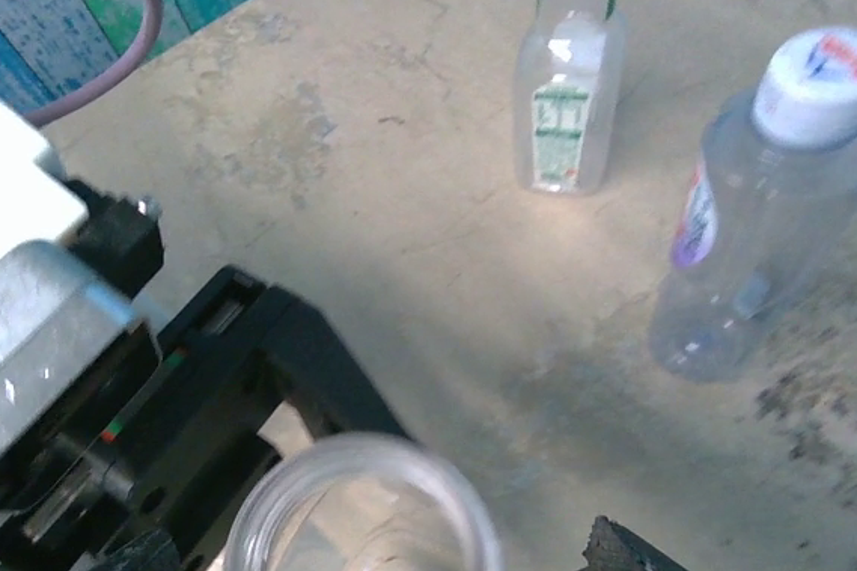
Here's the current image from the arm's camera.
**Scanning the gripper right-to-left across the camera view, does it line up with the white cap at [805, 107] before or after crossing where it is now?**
Before

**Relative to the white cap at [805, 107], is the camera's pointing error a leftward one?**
Yes

